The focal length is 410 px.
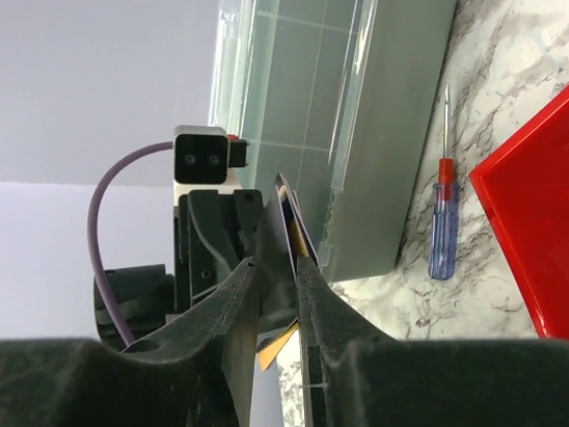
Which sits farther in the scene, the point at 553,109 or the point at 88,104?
the point at 88,104

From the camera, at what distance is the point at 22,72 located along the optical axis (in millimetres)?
722

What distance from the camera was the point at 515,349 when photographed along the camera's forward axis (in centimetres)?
3.2

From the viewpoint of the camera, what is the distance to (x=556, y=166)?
0.884 feet

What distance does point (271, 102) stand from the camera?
37.5cm

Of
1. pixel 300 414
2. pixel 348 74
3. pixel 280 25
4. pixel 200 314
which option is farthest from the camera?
pixel 300 414

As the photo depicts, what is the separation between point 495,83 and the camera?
36.0 cm

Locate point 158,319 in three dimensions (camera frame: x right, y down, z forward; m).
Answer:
(-0.105, 0.088, 0.341)

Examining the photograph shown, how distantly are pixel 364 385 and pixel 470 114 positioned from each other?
1.330 feet

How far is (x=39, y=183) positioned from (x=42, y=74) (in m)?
0.346

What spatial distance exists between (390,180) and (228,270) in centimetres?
26.1

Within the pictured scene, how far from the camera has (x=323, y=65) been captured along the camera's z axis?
14.76 inches

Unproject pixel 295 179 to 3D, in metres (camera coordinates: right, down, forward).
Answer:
(0.011, -0.034, 0.403)

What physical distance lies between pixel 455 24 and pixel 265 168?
0.808 feet

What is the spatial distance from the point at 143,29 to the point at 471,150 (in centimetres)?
56.0

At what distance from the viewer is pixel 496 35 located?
0.361m

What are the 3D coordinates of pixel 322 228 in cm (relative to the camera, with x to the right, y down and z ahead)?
(3.9, 1.5, 41.9)

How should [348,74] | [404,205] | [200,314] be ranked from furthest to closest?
[404,205]
[348,74]
[200,314]

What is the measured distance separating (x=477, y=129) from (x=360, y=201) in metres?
0.130

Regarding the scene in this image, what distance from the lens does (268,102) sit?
0.375 m

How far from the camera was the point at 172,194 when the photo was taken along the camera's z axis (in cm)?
107.9

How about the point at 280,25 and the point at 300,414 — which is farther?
the point at 300,414

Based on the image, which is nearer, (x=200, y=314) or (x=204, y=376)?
(x=204, y=376)
